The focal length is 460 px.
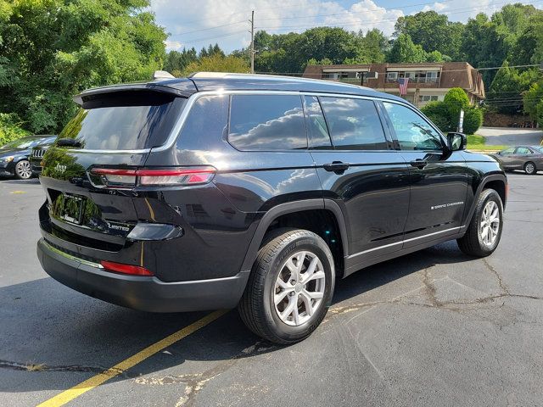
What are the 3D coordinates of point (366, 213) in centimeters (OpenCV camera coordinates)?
(81, 8, 397)

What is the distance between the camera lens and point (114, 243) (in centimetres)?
297

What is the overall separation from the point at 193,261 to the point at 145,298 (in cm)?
37

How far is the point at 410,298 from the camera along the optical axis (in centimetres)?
442

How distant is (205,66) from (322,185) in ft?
187

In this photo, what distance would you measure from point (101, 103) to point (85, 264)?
1.23 metres

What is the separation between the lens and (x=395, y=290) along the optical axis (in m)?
4.65

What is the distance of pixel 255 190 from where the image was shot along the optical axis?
10.2 feet

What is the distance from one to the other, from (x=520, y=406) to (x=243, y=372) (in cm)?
169

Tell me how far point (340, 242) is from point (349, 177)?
54cm

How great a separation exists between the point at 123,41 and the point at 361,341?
2126 cm

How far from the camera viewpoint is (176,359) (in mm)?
3266

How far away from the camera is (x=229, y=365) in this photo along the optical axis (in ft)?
10.5

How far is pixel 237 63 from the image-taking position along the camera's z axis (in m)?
53.8

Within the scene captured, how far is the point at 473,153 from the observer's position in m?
5.63

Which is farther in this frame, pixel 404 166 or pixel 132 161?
pixel 404 166

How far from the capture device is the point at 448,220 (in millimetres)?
5105

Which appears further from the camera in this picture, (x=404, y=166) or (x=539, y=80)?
(x=539, y=80)

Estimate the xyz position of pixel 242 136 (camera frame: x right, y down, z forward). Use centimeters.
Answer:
(-20, -47, 321)

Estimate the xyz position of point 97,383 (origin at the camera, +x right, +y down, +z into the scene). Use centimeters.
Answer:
(-111, 114, 294)

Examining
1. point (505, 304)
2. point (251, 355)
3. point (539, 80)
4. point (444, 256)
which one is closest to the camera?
point (251, 355)

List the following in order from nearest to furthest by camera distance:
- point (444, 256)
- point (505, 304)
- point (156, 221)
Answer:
point (156, 221), point (505, 304), point (444, 256)

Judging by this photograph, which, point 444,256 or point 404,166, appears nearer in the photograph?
point 404,166
